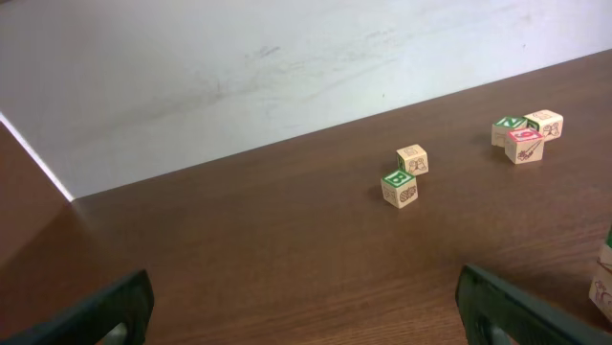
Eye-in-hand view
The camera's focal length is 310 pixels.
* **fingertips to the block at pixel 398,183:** 28.2 centimeters
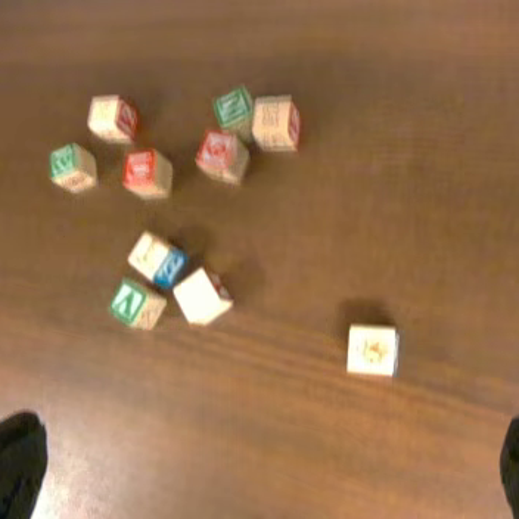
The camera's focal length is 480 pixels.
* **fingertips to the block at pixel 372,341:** 23.8 centimeters
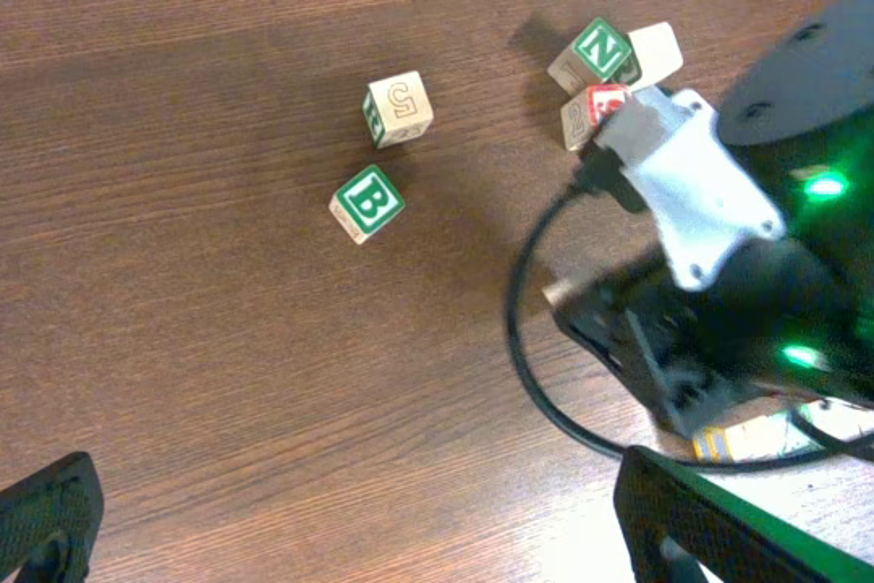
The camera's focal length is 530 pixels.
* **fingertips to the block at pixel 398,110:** 24.6 centimeters
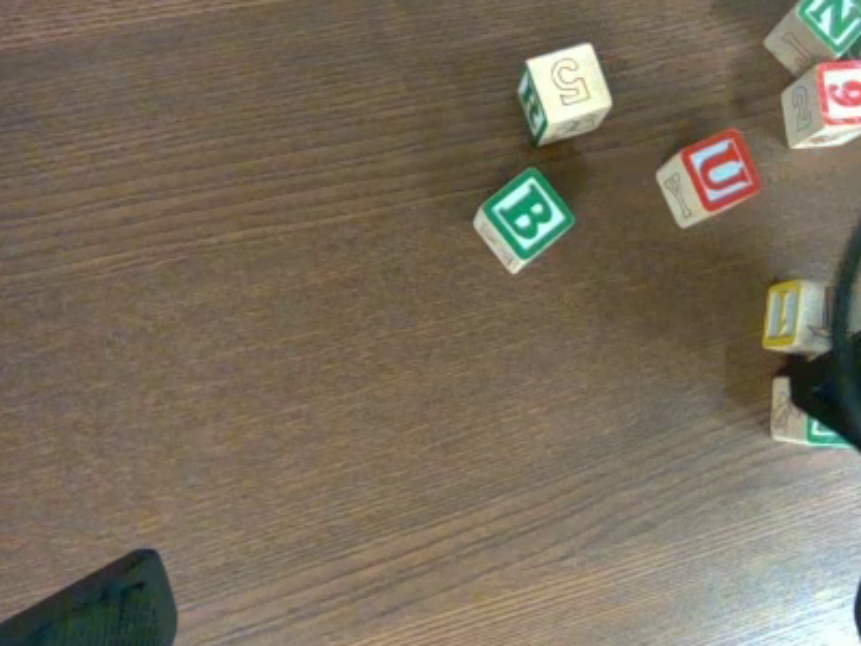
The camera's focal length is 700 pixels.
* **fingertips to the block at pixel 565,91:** 24.6 centimeters
